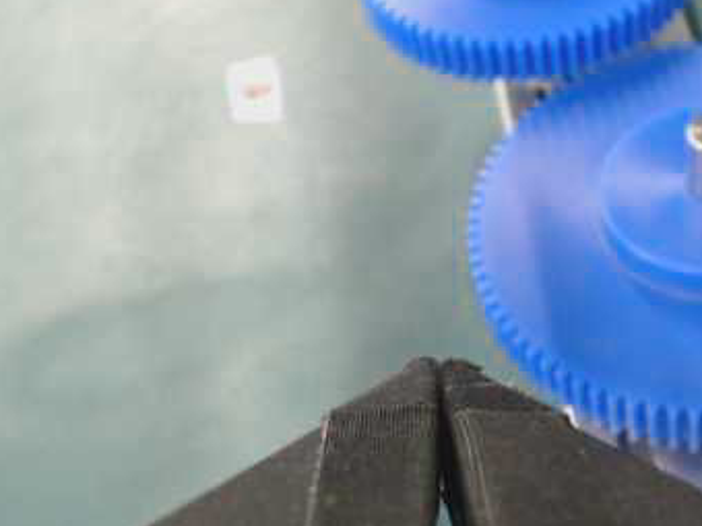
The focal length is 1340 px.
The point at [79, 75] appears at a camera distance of 481 mm.
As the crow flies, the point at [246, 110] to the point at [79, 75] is 68 mm.
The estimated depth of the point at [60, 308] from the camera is 415 mm.
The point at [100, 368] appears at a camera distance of 397 mm.
